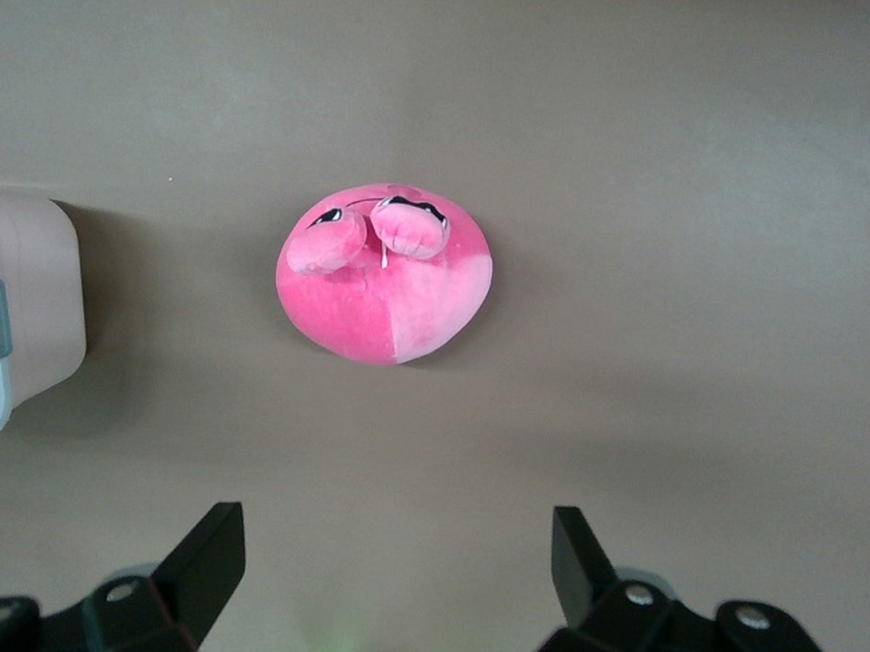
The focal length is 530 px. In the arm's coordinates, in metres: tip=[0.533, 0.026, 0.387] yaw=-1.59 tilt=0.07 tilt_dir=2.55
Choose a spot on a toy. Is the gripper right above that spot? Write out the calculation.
Toy: at (386, 279)
Going straight down, the gripper lands at: (435, 338)
Gap right in the image ≈ -0.034 m
Gap up in the image ≈ 0.054 m
Image right, in the arm's axes = (cos(yaw), sin(yaw)) = (cos(-1.59), sin(-1.59)) = (-0.019, -1.000)
Image up, in the arm's axes = (-sin(yaw), cos(yaw)) = (1.000, -0.019)
Move = gap right × image right + gap up × image up = -0.034 × (-0.019, -1.000) + 0.054 × (1.000, -0.019) = (0.055, 0.033) m
New position = tip + move = (0.533, 0.026) + (0.055, 0.033) = (0.588, 0.059) m
Distance to move = √(0.055² + 0.033²) = 0.064 m
Lined up (within 0.02 m)? 0.064 ≥ 0.02, so no
